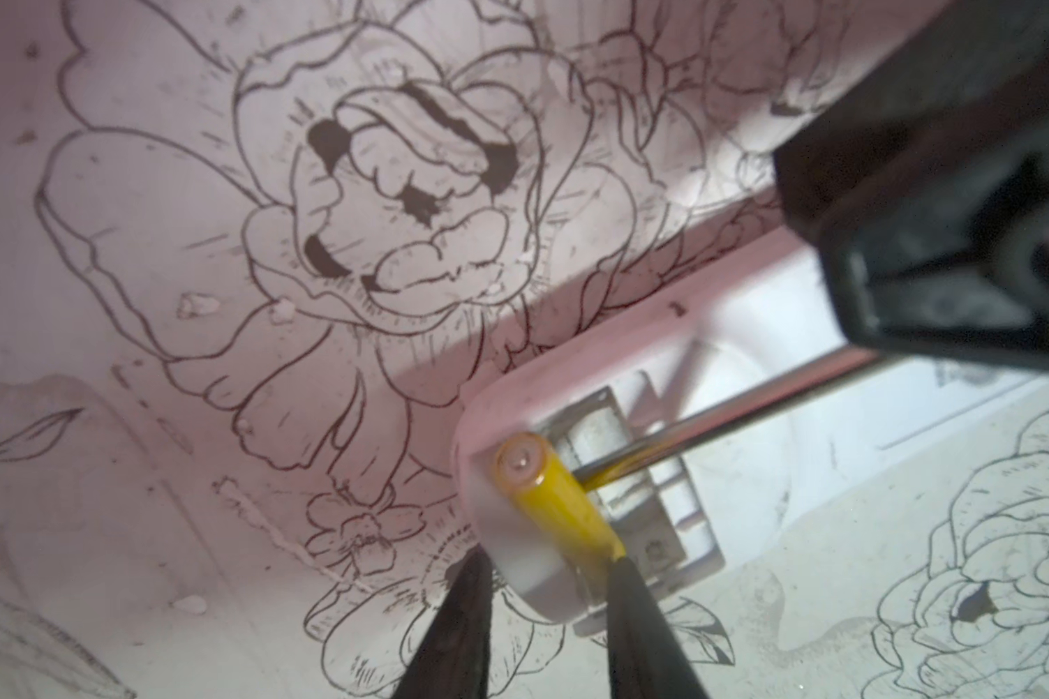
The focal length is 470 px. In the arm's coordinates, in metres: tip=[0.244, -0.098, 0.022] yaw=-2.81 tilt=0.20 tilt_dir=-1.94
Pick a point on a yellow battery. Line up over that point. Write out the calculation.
Yellow battery: pixel (534, 480)
Going straight down, the gripper lands at: (543, 587)
Offset right in the image: about -0.002 m
Offset up in the image: about 0.028 m
Image right, in the arm's axes = (cos(yaw), sin(yaw)) = (cos(-2.81), sin(-2.81)) = (-0.946, -0.326)
Image up, in the arm's axes = (-sin(yaw), cos(yaw)) = (0.326, -0.946)
Move = offset right * image right + offset up * image up = -0.002 * (-0.946, -0.326) + 0.028 * (0.326, -0.946) = (0.011, -0.026) m
Target = tip + move = (0.244, -0.098) + (0.011, -0.026) = (0.255, -0.124) m
Length of the move = sqrt(0.011^2 + (-0.026)^2) = 0.028 m
Lined up before moving (within 0.02 m)? 0.028 >= 0.02, so no
